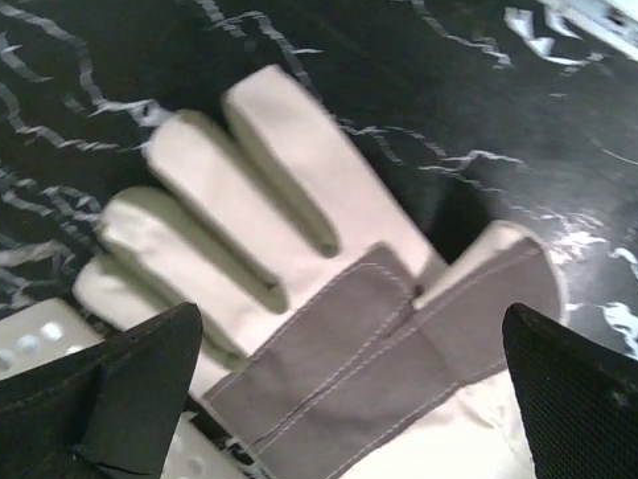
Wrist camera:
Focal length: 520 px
Work out which of the spot at pixel (x=334, y=43) and the spot at pixel (x=609, y=392) is closer to the camera. Answer: The spot at pixel (x=609, y=392)
Quick one: depth of the spot at pixel (x=606, y=152)? Roughly is fine. Answer: 205 millimeters
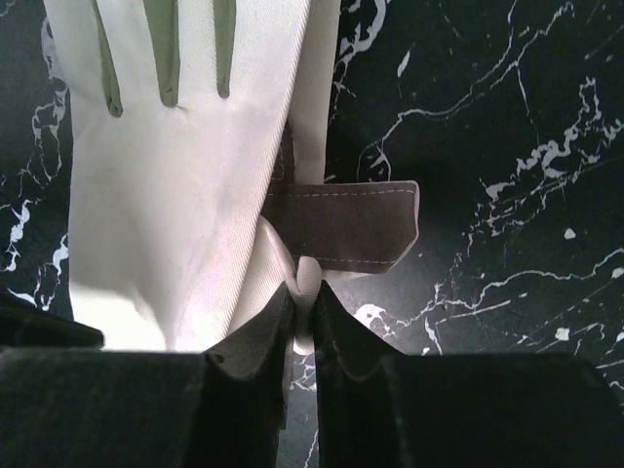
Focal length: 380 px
Work out which of the spot at pixel (x=471, y=32) and the spot at pixel (x=126, y=131) is closer to the camera. Answer: The spot at pixel (x=471, y=32)
Quick one: depth of the spot at pixel (x=15, y=285)? Roughly is fine. Answer: 258 millimeters
